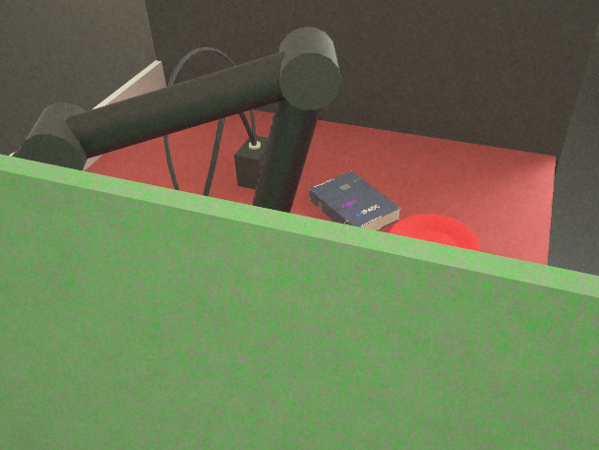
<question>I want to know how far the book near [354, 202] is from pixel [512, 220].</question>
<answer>1.1 ft</answer>
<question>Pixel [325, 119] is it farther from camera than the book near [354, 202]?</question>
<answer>yes</answer>
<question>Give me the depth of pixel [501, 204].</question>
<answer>4.2 ft</answer>
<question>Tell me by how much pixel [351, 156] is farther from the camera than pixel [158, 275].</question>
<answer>3.1 ft</answer>
